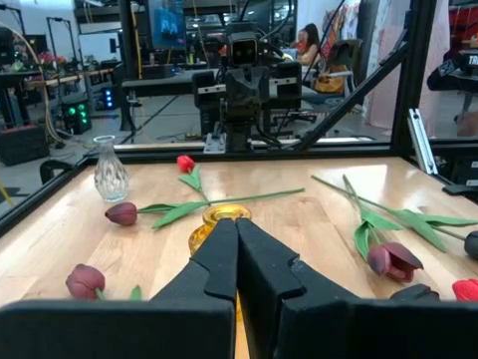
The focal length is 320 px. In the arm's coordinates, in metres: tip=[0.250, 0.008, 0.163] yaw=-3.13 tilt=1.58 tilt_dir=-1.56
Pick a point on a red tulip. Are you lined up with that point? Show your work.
Red tulip: at (393, 262)
Spot straight below the gripper: below the image
Offset right in the image: about 0.183 m
Offset up in the image: about 0.200 m
Image right, in the arm's axes = (cos(yaw), sin(yaw)) = (cos(-3.13), sin(-3.13)) = (-1.000, -0.012)
Image up, in the arm's axes = (-sin(yaw), cos(yaw)) = (0.012, -1.000)
Move = offset right * image right + offset up * image up = 0.183 * (-1.000, -0.012) + 0.200 * (0.012, -1.000) = (-0.181, -0.202) m
New position = tip + move = (0.250, 0.008) + (-0.181, -0.202) = (0.069, -0.194) m
Distance to move = sqrt((-0.181)^2 + (-0.202)^2) = 0.271 m
Lined up (within 0.02 m)? 0.271 >= 0.02, so no
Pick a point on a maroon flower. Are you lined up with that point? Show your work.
Maroon flower: at (120, 213)
Spot straight below the gripper: below the image
Offset right in the image: about -0.145 m
Offset up in the image: about 0.342 m
Image right, in the arm's axes = (cos(yaw), sin(yaw)) = (cos(-3.13), sin(-3.13)) = (-1.000, -0.012)
Image up, in the arm's axes = (-sin(yaw), cos(yaw)) = (0.012, -1.000)
Move = offset right * image right + offset up * image up = -0.145 * (-1.000, -0.012) + 0.342 * (0.012, -1.000) = (0.149, -0.340) m
New position = tip + move = (0.250, 0.008) + (0.149, -0.340) = (0.399, -0.332) m
Distance to move = sqrt(0.149^2 + (-0.340)^2) = 0.371 m
Lined up (within 0.02 m)? 0.371 >= 0.02, so no
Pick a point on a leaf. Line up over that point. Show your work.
Leaf: at (185, 208)
Spot straight below the gripper: below the image
Offset right in the image: about -0.053 m
Offset up in the image: about 0.384 m
Image right, in the arm's axes = (cos(yaw), sin(yaw)) = (cos(-3.13), sin(-3.13)) = (-1.000, -0.012)
Image up, in the arm's axes = (-sin(yaw), cos(yaw)) = (0.012, -1.000)
Move = offset right * image right + offset up * image up = -0.053 * (-1.000, -0.012) + 0.384 * (0.012, -1.000) = (0.058, -0.383) m
New position = tip + move = (0.250, 0.008) + (0.058, -0.383) = (0.308, -0.375) m
Distance to move = sqrt(0.058^2 + (-0.383)^2) = 0.387 m
Already lined up (within 0.02 m)? 0.387 >= 0.02, so no
